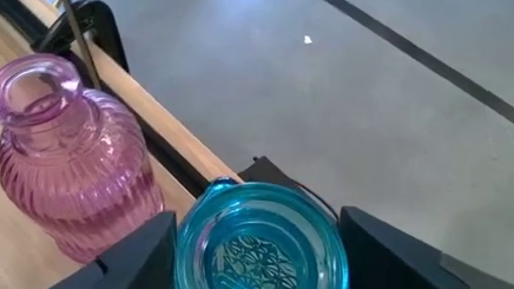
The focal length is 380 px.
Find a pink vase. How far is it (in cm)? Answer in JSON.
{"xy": [72, 162], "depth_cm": 14.3}
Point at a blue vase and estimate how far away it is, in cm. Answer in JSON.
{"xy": [261, 280], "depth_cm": 10.2}
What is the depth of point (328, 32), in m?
1.59
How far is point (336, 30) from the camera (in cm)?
160.0
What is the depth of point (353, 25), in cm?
161.3
